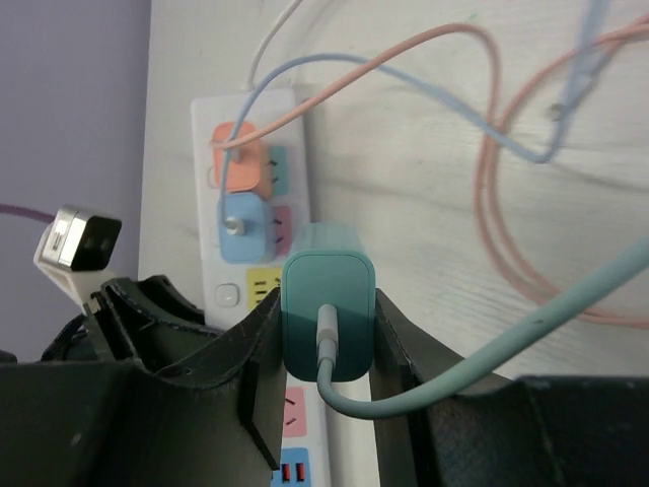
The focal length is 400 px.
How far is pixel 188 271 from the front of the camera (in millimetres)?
482

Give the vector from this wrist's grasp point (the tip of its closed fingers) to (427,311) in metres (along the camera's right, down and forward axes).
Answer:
(0.056, 0.018, 0.081)

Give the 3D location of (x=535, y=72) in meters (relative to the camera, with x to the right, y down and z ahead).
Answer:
(0.093, -0.082, 0.181)

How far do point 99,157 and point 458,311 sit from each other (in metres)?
0.581

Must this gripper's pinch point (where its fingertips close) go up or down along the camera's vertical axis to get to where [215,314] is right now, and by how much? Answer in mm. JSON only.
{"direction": "down", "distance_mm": 27}

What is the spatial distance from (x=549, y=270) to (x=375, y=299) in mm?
103

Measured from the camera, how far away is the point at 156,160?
0.552 metres

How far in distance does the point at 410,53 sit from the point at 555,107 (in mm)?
94

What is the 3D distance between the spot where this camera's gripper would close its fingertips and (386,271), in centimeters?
10.9

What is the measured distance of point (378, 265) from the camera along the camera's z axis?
0.256 m

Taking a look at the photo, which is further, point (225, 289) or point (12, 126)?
point (12, 126)

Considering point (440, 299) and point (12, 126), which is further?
point (12, 126)

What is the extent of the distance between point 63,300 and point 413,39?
0.621 m

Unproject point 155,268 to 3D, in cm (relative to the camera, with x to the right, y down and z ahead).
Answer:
(-25.3, 2.6, 56.8)

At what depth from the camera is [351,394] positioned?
27.7cm

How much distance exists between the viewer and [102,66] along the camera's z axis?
560mm

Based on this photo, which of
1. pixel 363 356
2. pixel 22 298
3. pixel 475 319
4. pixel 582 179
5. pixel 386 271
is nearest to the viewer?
pixel 363 356

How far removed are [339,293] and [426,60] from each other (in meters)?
0.170

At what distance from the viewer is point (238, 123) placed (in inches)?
9.83

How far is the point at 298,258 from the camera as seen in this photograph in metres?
0.115

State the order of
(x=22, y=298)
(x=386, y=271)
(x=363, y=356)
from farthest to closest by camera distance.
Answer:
(x=22, y=298) > (x=386, y=271) > (x=363, y=356)

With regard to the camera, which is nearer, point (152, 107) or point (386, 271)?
point (386, 271)

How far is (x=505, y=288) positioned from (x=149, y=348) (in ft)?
0.721

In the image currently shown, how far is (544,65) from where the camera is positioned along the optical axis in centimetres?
17.9

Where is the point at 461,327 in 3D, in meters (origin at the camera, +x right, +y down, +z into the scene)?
(0.070, 0.042, 0.215)

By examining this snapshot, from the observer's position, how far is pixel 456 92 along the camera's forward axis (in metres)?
0.212

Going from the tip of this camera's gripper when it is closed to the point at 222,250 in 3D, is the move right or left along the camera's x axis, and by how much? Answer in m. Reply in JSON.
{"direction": "left", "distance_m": 0.064}
